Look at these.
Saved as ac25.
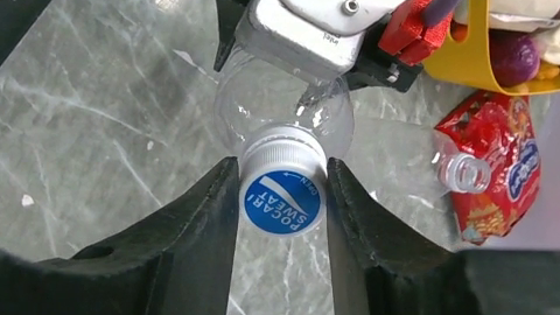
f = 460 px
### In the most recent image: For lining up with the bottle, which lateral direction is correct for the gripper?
right

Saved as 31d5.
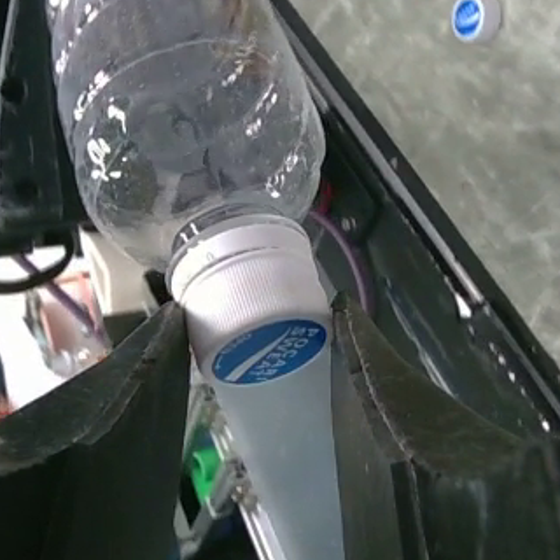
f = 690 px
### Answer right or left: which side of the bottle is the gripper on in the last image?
right

